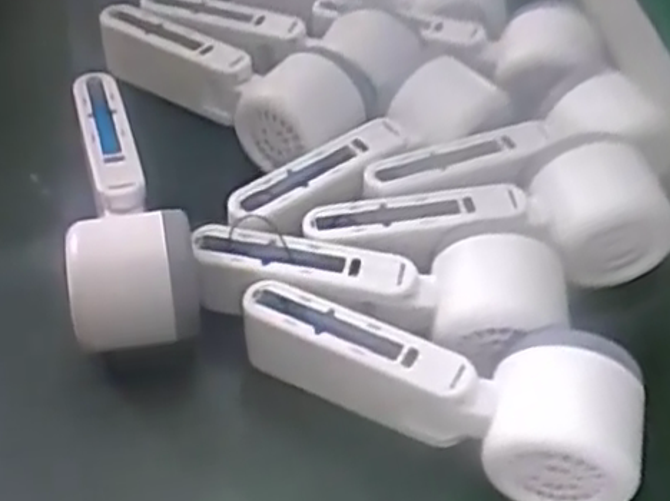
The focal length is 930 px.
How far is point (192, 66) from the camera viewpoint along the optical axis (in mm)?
500

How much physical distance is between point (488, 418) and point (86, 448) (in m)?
0.17

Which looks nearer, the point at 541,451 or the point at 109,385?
the point at 541,451

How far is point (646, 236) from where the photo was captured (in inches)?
17.22

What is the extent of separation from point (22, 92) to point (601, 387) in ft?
1.47

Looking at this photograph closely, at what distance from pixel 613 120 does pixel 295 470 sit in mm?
238

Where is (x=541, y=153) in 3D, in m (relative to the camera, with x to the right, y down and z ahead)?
(0.098, -0.046, 0.454)

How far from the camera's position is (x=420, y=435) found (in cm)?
39.4

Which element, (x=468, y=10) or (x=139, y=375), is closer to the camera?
(x=139, y=375)

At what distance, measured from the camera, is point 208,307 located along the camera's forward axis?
1.419ft

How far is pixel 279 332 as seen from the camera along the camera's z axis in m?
0.40

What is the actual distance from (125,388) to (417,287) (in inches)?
5.38

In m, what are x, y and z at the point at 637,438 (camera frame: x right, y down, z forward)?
(0.115, 0.072, 0.368)

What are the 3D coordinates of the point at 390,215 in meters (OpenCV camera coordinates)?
(0.025, -0.016, 0.434)

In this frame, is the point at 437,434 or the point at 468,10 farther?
the point at 468,10

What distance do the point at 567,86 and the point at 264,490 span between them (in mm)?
253

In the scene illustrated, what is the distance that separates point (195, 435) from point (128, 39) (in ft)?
0.79

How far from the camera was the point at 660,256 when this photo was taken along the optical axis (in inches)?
17.50

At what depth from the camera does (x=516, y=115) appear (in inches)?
18.79

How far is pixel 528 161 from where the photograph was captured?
1.499 feet

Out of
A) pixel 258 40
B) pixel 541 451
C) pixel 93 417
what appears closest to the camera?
pixel 541 451

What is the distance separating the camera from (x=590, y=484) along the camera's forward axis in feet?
1.21

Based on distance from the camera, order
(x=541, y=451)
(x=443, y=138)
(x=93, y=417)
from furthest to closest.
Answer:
(x=443, y=138)
(x=93, y=417)
(x=541, y=451)
